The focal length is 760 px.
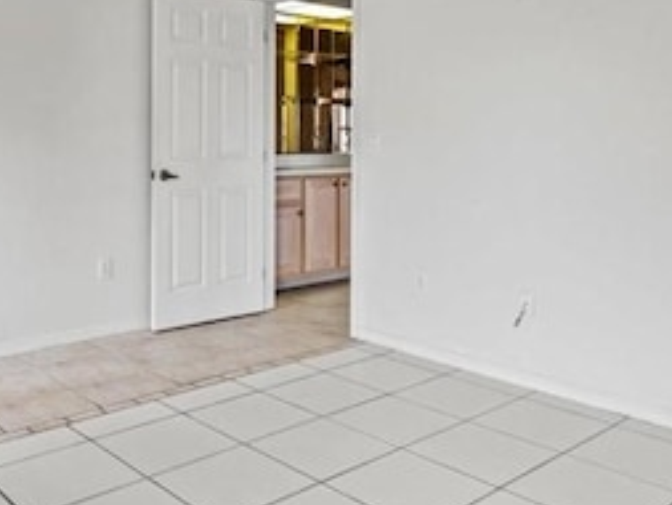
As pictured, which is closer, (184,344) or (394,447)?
(394,447)

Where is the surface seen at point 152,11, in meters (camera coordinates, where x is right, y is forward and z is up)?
(-1.11, 4.35, 1.45)

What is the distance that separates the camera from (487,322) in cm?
402

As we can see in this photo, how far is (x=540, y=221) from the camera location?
375 cm

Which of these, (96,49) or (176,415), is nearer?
(176,415)

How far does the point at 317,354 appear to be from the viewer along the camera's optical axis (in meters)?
4.32

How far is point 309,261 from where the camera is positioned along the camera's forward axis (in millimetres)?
6057

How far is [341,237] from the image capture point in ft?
20.7

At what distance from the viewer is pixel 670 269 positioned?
3.35 meters

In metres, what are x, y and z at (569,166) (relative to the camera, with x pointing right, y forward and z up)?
(1.08, 3.60, 0.42)

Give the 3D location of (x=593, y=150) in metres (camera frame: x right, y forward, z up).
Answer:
(1.16, 3.50, 0.48)

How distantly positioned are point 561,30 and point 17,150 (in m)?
2.85

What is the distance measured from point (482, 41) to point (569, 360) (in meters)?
1.60

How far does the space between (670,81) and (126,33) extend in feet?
9.58

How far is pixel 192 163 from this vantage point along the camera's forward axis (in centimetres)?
467

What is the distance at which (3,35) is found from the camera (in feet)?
12.5

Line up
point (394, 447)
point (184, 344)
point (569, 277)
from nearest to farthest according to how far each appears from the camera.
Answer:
point (394, 447) < point (569, 277) < point (184, 344)

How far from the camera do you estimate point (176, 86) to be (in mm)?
4529

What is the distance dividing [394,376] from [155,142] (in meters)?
1.94

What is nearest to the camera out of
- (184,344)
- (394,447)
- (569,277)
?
(394,447)

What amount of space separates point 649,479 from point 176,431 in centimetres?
178

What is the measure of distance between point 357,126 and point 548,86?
1.22 meters

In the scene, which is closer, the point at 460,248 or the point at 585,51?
the point at 585,51
